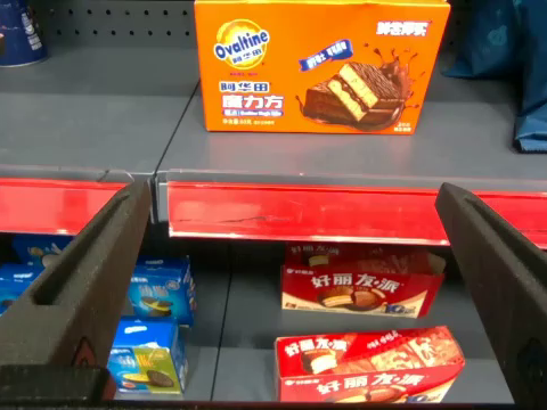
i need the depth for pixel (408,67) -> 0.294 m
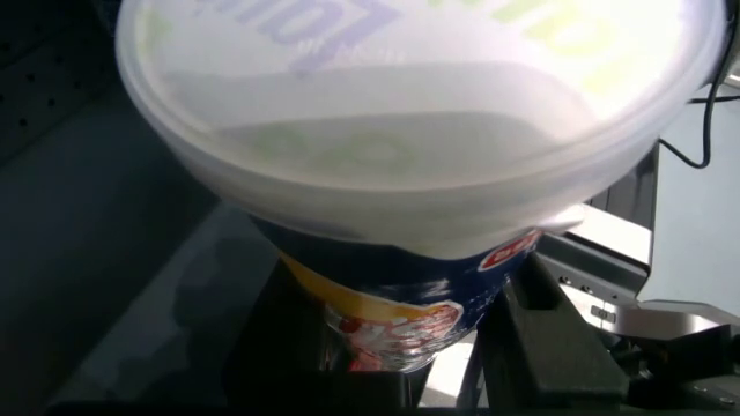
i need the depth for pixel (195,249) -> 0.260 m
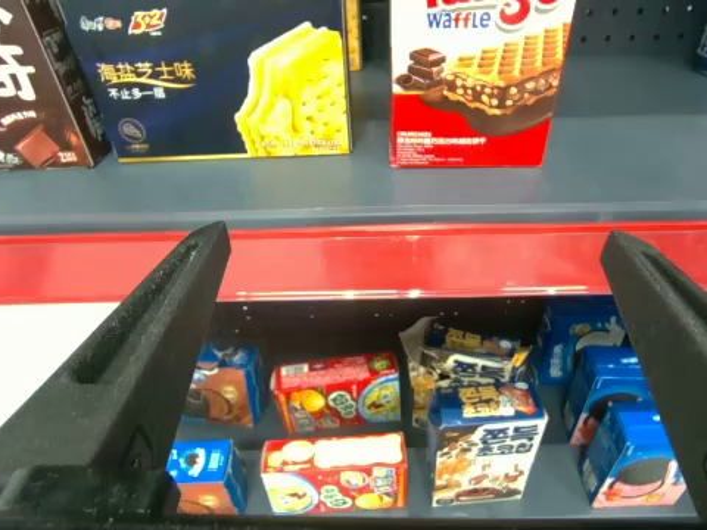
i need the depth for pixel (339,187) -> 0.286 m
